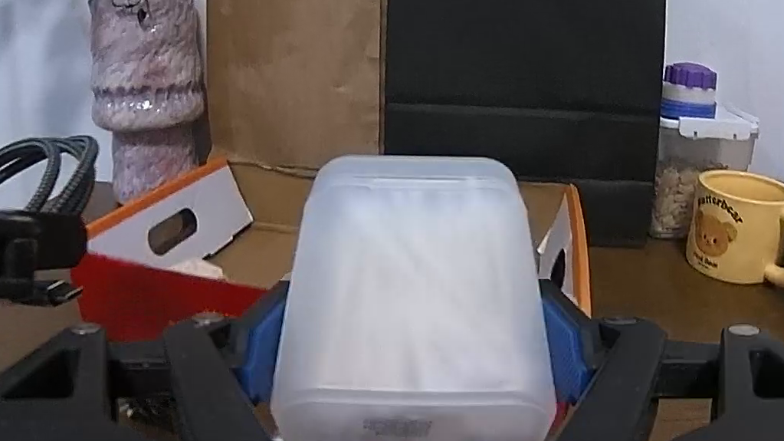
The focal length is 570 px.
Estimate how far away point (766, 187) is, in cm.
46.7
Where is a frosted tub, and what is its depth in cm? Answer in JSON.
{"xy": [414, 294], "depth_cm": 11.4}
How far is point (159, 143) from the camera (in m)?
0.577
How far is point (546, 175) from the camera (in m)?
0.514
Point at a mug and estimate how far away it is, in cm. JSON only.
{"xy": [739, 236], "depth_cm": 41.9}
